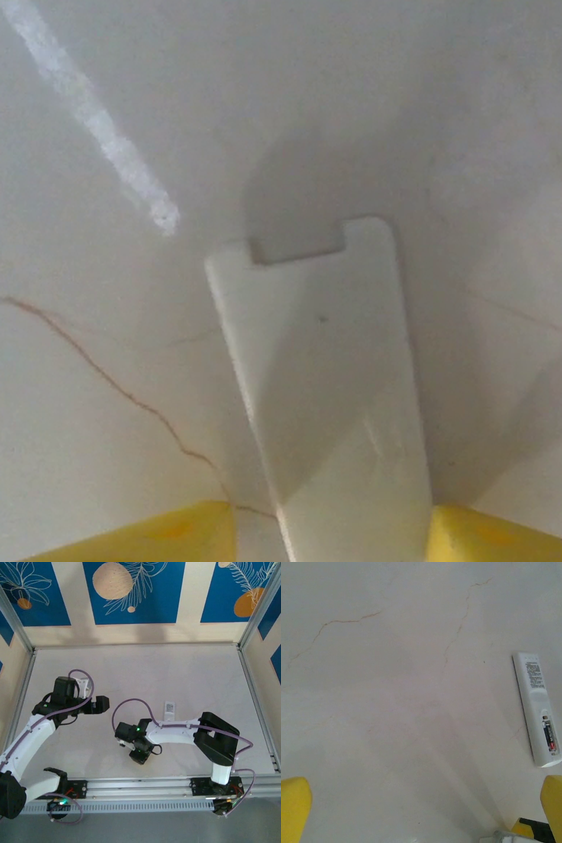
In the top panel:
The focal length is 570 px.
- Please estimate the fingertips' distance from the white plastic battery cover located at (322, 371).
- 2.9 centimetres
